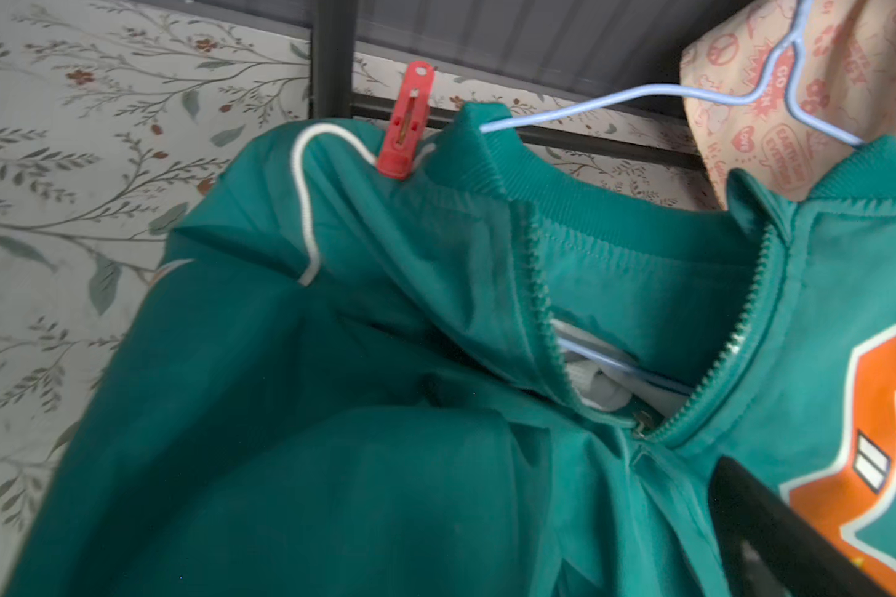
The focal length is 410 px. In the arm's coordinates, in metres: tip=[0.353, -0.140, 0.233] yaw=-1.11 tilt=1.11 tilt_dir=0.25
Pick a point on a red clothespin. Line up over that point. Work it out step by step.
Red clothespin: pixel (405, 122)
Where the gripper would land: (369, 519)
Offset right in the image ≈ -0.033 m, ignoring height (the point only appears right of the landing spot because of the viewpoint)
Offset up in the image ≈ 0.128 m
Image right, in the arm's axes = (cos(yaw), sin(yaw)) = (cos(-1.11), sin(-1.11)) = (0.445, -0.896)
Image up, in the arm's axes = (-sin(yaw), cos(yaw)) = (0.896, 0.445)
Move = offset right × image right + offset up × image up = -0.033 × (0.445, -0.896) + 0.128 × (0.896, 0.445) = (0.100, 0.087) m
Goal = tip + move = (0.353, -0.140) + (0.100, 0.087) = (0.453, -0.053) m
Distance to move = √(0.100² + 0.087²) = 0.133 m
Lined up already (within 0.02 m)? 0.133 ≥ 0.02, so no
